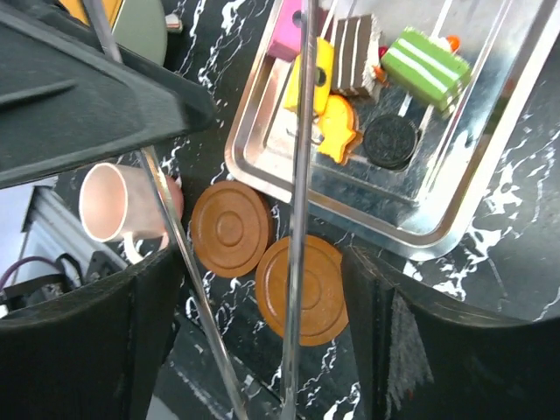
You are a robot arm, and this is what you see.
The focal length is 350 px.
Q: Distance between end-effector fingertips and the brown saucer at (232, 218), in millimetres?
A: 244 mm
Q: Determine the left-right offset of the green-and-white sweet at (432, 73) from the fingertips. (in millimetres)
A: 131 mm to the right
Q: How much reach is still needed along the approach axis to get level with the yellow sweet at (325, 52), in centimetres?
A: 23.0 cm
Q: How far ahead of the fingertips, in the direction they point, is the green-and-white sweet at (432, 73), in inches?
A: 6.7 in
